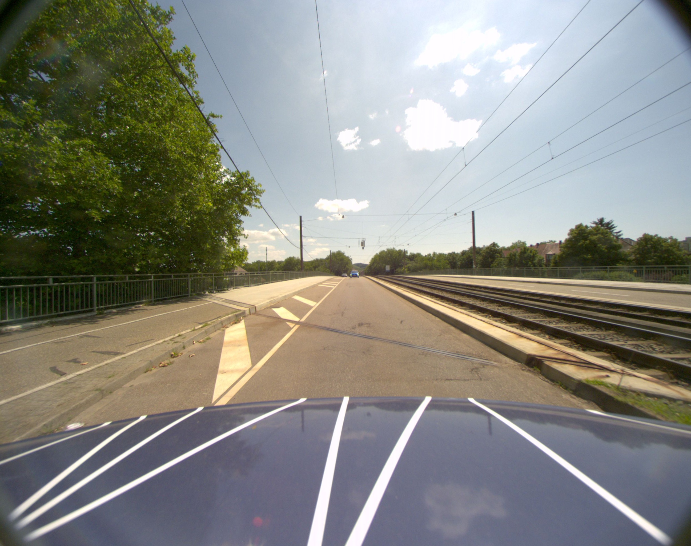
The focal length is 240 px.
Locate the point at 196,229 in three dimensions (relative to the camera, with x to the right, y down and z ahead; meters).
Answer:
(-7.64, -2.35, 12.34)

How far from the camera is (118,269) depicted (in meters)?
9.44

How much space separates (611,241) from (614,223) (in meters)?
25.0

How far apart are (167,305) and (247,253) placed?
637cm

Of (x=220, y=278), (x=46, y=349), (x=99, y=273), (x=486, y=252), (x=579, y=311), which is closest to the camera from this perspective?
(x=46, y=349)

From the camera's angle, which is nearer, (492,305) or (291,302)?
(492,305)

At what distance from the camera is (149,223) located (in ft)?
31.1

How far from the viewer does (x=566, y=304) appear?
8030 millimetres

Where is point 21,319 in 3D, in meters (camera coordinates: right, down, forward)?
(-9.42, 1.27, 7.02)

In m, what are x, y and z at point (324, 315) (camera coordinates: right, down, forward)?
(-0.85, 1.50, 9.24)

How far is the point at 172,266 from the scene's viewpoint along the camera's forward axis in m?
12.6

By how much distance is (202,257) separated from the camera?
11.5 metres

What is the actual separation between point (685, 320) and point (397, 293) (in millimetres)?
10127

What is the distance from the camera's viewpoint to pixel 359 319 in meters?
7.80

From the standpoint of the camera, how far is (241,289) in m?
17.8

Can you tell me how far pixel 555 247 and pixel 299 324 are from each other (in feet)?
307

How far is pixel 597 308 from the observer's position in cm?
800

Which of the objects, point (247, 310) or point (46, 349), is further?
point (247, 310)

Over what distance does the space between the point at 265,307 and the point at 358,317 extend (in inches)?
179

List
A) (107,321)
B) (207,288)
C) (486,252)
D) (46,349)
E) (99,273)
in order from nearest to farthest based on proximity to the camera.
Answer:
(46,349)
(107,321)
(99,273)
(207,288)
(486,252)

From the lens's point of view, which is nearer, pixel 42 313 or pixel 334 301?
pixel 42 313

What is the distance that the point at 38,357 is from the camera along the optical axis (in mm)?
4420

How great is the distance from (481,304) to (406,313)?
3195 mm
